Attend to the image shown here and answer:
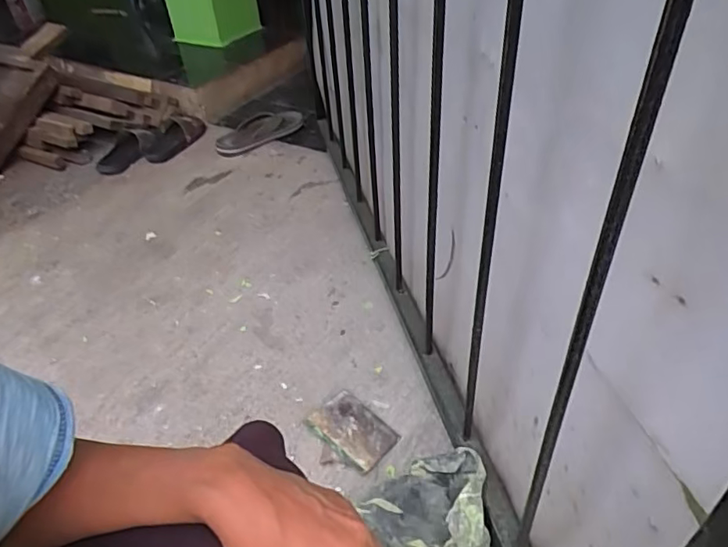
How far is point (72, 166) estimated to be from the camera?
1547mm

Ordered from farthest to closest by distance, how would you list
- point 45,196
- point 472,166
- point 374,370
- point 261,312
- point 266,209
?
point 45,196, point 266,209, point 261,312, point 374,370, point 472,166

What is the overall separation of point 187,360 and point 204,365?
0.114 ft

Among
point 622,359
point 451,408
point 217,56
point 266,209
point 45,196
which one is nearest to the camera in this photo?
point 622,359

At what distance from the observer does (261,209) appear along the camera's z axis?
1.301 m

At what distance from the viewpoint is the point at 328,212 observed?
1261mm

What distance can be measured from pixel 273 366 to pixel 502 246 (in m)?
0.500

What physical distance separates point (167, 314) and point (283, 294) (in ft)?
0.755

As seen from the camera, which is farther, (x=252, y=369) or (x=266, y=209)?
(x=266, y=209)

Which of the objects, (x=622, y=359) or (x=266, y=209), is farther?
(x=266, y=209)

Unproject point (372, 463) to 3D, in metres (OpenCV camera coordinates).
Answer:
(0.012, 0.267, 0.767)

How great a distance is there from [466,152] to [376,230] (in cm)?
50.5

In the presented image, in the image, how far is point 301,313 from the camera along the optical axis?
101.8cm

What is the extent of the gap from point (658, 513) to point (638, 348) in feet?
0.415

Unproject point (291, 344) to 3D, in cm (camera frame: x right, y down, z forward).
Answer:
(-12.8, 12.5, 96.4)

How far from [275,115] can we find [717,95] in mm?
1494

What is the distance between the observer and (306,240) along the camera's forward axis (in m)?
1.191

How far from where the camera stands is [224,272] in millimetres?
1120

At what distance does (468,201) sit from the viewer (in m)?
0.679

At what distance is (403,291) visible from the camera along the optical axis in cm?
90.8

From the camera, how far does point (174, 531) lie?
1.117ft

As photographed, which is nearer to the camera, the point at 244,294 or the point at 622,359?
the point at 622,359

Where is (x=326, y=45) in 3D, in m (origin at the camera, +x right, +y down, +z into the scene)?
(-0.085, -0.514, 1.231)
